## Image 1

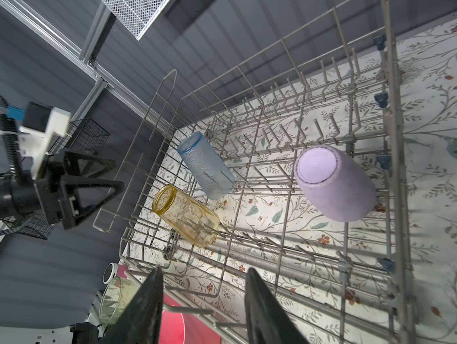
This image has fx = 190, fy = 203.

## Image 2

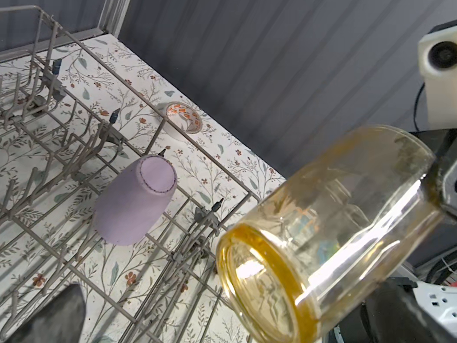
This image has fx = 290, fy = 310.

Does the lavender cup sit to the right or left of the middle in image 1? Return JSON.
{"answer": "right"}

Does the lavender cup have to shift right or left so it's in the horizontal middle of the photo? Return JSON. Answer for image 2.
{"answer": "right"}

